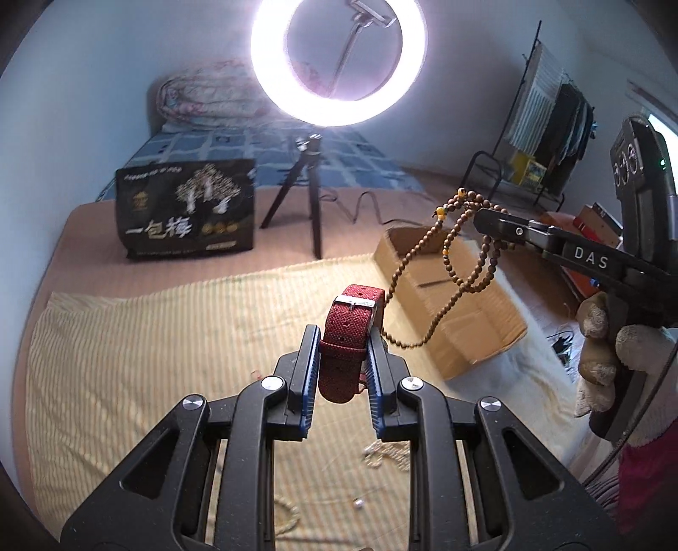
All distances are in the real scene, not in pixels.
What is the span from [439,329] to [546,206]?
11.230ft

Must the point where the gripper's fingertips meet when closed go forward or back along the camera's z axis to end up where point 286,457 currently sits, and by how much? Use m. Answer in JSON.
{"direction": "forward", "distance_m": 0.084}

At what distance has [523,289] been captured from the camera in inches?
44.13

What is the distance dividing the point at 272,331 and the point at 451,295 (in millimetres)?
313

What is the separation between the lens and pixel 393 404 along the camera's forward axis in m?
0.07

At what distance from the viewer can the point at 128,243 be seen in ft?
1.04

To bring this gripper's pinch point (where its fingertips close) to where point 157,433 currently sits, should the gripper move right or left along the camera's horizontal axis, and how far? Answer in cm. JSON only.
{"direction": "left", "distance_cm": 4.9}

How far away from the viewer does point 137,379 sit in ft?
0.72

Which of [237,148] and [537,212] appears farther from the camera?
[537,212]

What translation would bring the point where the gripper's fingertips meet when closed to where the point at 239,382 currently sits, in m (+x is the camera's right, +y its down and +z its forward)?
(-0.115, 0.097, 0.133)

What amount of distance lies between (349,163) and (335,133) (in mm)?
411

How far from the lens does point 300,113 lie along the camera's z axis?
1.011 ft

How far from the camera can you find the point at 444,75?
1429mm

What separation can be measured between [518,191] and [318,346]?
304.4 cm

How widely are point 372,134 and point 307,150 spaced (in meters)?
1.57

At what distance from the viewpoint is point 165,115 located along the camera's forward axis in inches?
29.85

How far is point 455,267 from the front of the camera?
48.5 cm

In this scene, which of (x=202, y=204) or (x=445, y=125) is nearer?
(x=202, y=204)

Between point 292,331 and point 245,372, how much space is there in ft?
0.28

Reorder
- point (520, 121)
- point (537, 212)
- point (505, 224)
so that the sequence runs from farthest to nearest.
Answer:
point (537, 212), point (520, 121), point (505, 224)

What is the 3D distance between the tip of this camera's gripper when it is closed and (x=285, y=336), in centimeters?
21.2

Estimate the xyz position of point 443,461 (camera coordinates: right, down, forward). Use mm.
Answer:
(24, 45, 44)

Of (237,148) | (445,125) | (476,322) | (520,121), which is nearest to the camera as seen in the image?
(476,322)

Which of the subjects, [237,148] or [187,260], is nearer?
[187,260]

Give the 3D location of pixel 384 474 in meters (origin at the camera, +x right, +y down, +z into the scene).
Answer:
(0.050, 0.227, 0.216)

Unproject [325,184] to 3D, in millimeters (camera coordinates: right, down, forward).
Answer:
(-38, -226, 689)

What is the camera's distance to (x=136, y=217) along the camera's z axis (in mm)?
306
